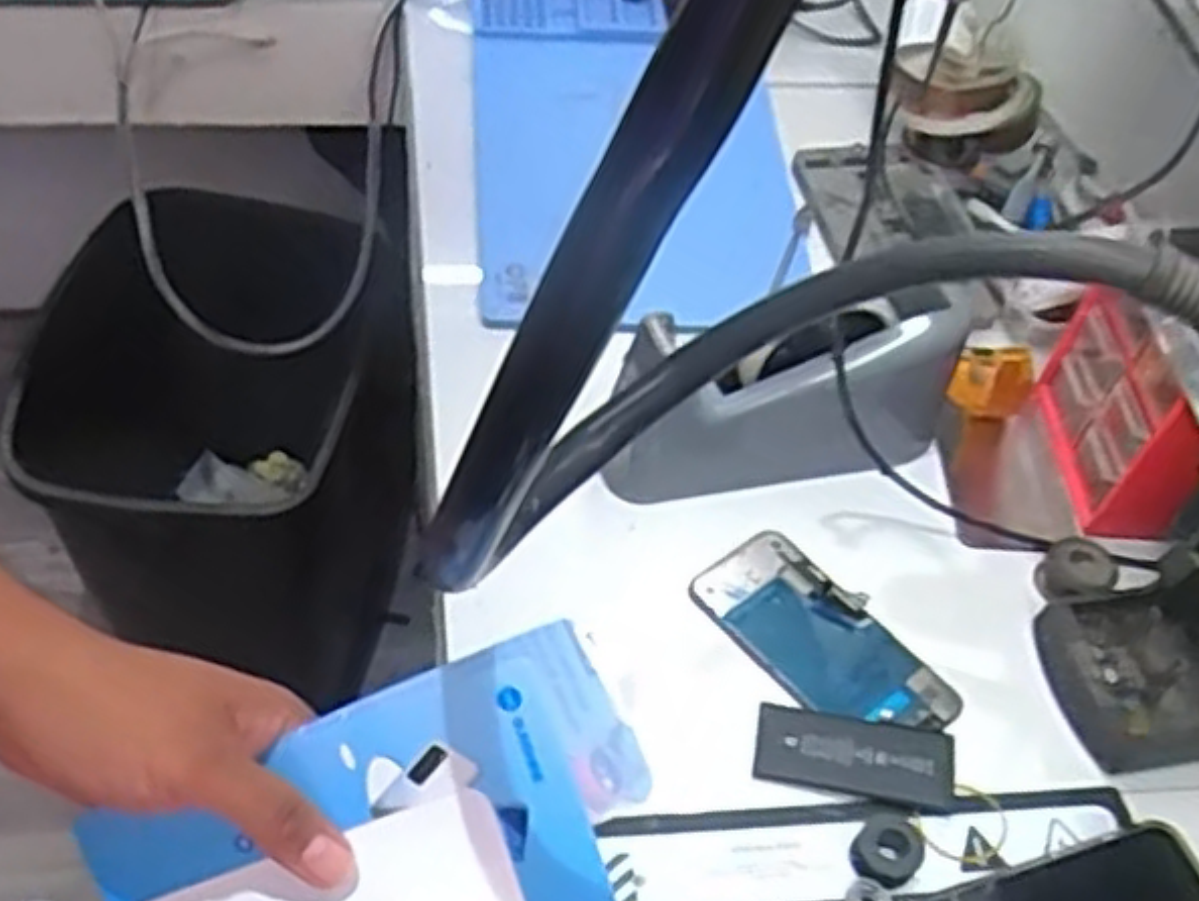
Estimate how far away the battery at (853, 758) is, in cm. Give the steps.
Edges: (755, 742), (955, 778)
Physical size ≈ 10.3 cm
Size in the image = √((955 − 755)² + (778 − 742)²) = 203 px
Focal length ≈ 1210 px
Depth = focal length × physical size / size in the image = 1210 × 10.3 / 203 = 61.4 cm
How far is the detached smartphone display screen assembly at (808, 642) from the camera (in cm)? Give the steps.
Edges: (746, 540), (943, 730)
Physical size ≈ 14.8 cm
Size in the image = √((943 − 746)² + (730 − 540)²) = 274 px
Depth = focal length × physical size / size in the image = 1210 × 14.8 / 274 = 65.4 cm
